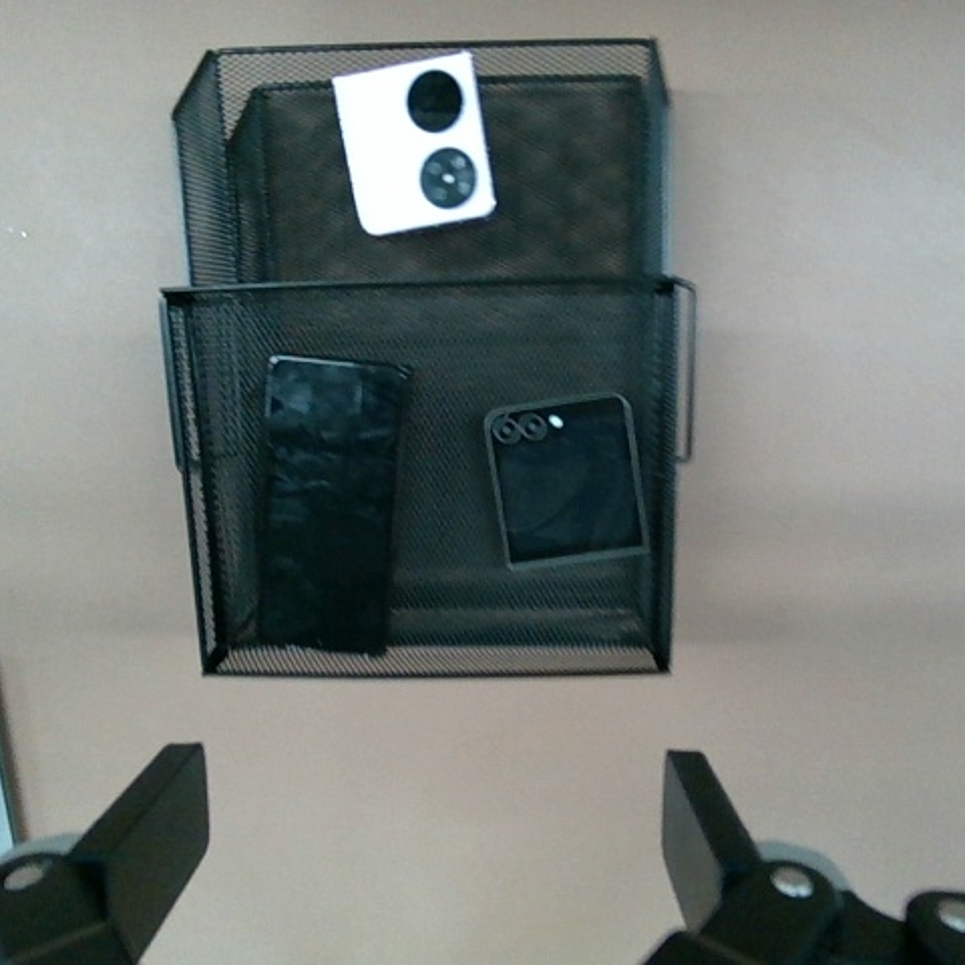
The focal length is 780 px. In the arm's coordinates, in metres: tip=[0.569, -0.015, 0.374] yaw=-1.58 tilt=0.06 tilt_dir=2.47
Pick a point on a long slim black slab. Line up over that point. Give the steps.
Long slim black slab: pixel (332, 505)
Where the gripper would land: (493, 482)
Offset right in the picture ≈ -0.077 m
Offset up in the picture ≈ 0.011 m (as if seen from straight overhead; perspective puts the point's pixel below the landing spot)
Picture right, in the arm's axes = (cos(yaw), sin(yaw)) = (cos(-1.58), sin(-1.58)) = (-0.009, -1.000)
Picture up, in the arm's axes = (-sin(yaw), cos(yaw)) = (1.000, -0.009)
Move = offset right × picture right + offset up × picture up = -0.077 × (-0.009, -1.000) + 0.011 × (1.000, -0.009) = (0.012, 0.077) m
Target = tip + move = (0.569, -0.015) + (0.012, 0.077) = (0.581, 0.062) m
Distance to move = √(0.012² + 0.077²) = 0.078 m
Lined up before the move (within 0.02 m)? 0.078 ≥ 0.02, so no
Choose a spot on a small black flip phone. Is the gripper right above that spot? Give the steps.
Small black flip phone: pixel (567, 481)
Where the gripper would land: (493, 482)
Offset right in the picture ≈ 0.042 m
Offset up in the picture ≈ 0.023 m
Picture right, in the arm's axes = (cos(yaw), sin(yaw)) = (cos(-1.58), sin(-1.58)) = (-0.009, -1.000)
Picture up, in the arm's axes = (-sin(yaw), cos(yaw)) = (1.000, -0.009)
Move = offset right × picture right + offset up × picture up = 0.042 × (-0.009, -1.000) + 0.023 × (1.000, -0.009) = (0.023, -0.042) m
Target = tip + move = (0.569, -0.015) + (0.023, -0.042) = (0.592, -0.057) m
Distance to move = √(0.023² + (-0.042)²) = 0.048 m
Lined up (within 0.02 m)? 0.048 ≥ 0.02, so no
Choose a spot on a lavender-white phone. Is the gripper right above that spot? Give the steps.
Lavender-white phone: pixel (419, 141)
Where the gripper would land: (493, 482)
Offset right in the picture ≈ -0.035 m
Offset up in the picture ≈ 0.201 m
Picture right, in the arm's axes = (cos(yaw), sin(yaw)) = (cos(-1.58), sin(-1.58)) = (-0.009, -1.000)
Picture up, in the arm's axes = (-sin(yaw), cos(yaw)) = (1.000, -0.009)
Move = offset right × picture right + offset up × picture up = -0.035 × (-0.009, -1.000) + 0.201 × (1.000, -0.009) = (0.201, 0.033) m
Target = tip + move = (0.569, -0.015) + (0.201, 0.033) = (0.770, 0.018) m
Distance to move = √(0.201² + 0.033²) = 0.204 m
Lined up (within 0.02 m)? 0.204 ≥ 0.02, so no
